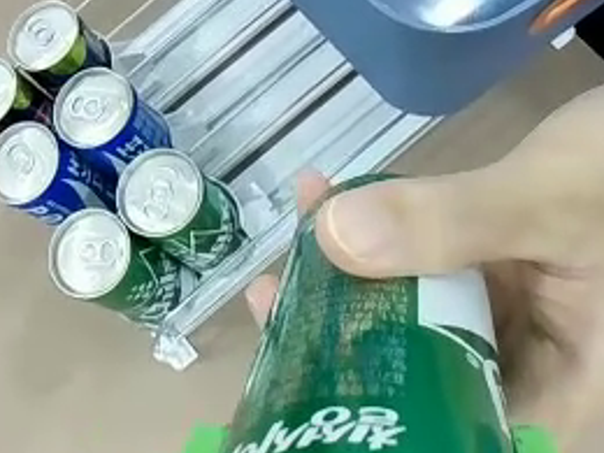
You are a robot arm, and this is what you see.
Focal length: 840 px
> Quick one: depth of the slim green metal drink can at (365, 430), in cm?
The distance from the camera to the slim green metal drink can at (365, 430) is 10.8 centimetres.
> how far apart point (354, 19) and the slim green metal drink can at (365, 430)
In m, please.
The slim green metal drink can at (365, 430) lies at a distance from point (354, 19) of about 0.270 metres.
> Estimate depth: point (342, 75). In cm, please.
The distance between the lens and point (342, 75) is 61.0 centimetres.
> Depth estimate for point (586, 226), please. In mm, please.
Point (586, 226) appears at a camera distance of 206 millimetres.
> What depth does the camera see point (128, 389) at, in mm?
Point (128, 389) is at a depth of 591 millimetres.
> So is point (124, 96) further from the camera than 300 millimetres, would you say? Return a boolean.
true
